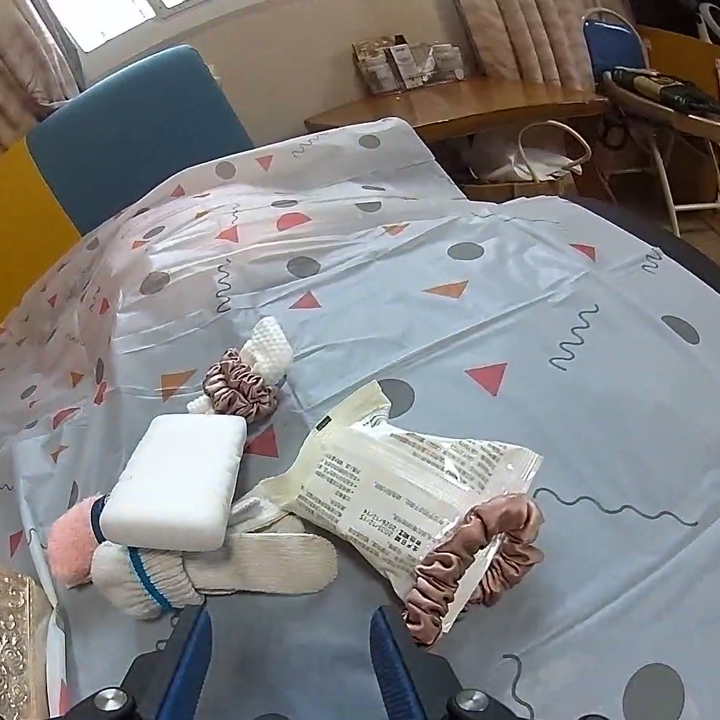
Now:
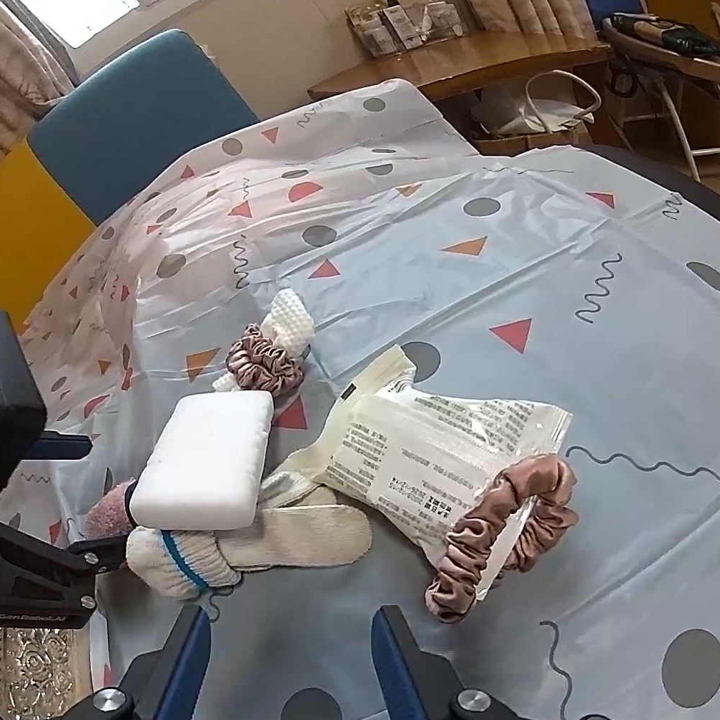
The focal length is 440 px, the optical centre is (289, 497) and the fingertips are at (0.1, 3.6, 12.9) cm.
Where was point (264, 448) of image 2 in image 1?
[236, 473]
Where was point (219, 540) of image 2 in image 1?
[186, 562]
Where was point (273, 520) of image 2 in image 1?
[241, 545]
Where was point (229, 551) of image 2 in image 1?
[194, 573]
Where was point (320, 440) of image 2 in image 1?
[293, 469]
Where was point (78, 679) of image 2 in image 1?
[33, 692]
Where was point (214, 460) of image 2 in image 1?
[187, 481]
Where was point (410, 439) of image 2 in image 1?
[383, 473]
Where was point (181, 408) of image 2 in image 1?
[155, 427]
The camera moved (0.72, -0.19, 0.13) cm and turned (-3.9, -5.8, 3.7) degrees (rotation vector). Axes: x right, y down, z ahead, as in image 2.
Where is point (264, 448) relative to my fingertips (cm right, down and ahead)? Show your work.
In image 1: (236, 473)
Lens distortion: small
With the camera's turn undone = (236, 473) rotated by (3.9, 5.8, -3.7) degrees = (278, 445)
Disparity in x = 278 - 264 = 14 px
Pixels from centre = 278 - 289 = -11 px
Depth = (focal length * move right - pixels from centre * move ahead) / disparity = (440 * 0.72 - (-11) * 0.13) / 14 = (316.8 - (-1.43)) / 14 = 318.23 / 14 = 22.7 cm
Right of the camera = (x - centre x) * depth / focal length = (264 - 289) * 22.7 / 440 = -1.3 cm
Down from the camera = (y - centre y) * depth / focal length = (448 - 497) * 22.7 / 440 = -2.5 cm
From the fingertips = (right, down, depth) - fingertips = (-1.3, -2.5, 22.7) - (0.1, 3.6, 12.9) = (-1.4, -6.1, 9.8) cm
Between the fingers? no
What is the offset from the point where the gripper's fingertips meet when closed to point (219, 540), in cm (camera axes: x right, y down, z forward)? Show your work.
In image 1: (186, 562)
Lens distortion: too large to triangulate
Estimated depth: about 22.0 cm
Right of the camera = (x - centre x) * depth / focal length = (219 - 289) * 22.0 / 440 = -3.5 cm
Down from the camera = (y - centre y) * depth / focal length = (540 - 497) * 22.0 / 440 = 2.1 cm
From the fingertips = (right, down, depth) - fingertips = (-3.5, 2.1, 22.0) - (0.1, 3.6, 12.9) = (-3.6, -1.5, 9.1) cm
Between the fingers? no
